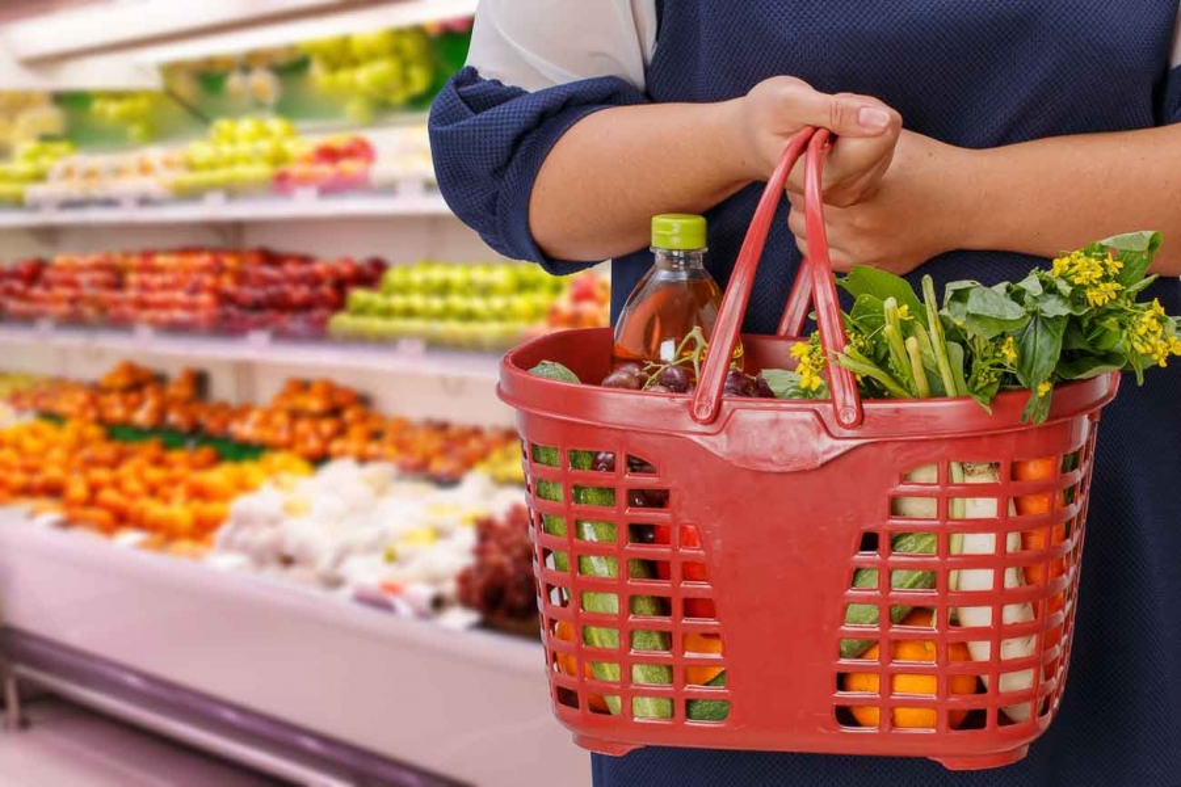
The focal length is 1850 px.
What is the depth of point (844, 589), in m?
1.175
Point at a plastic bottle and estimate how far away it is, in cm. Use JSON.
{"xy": [669, 295], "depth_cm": 137.2}
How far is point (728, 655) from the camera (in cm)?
120.3
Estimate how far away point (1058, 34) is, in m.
1.352
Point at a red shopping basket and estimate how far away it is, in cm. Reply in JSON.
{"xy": [794, 544], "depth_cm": 117.2}
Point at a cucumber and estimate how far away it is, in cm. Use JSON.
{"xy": [609, 598], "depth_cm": 123.5}
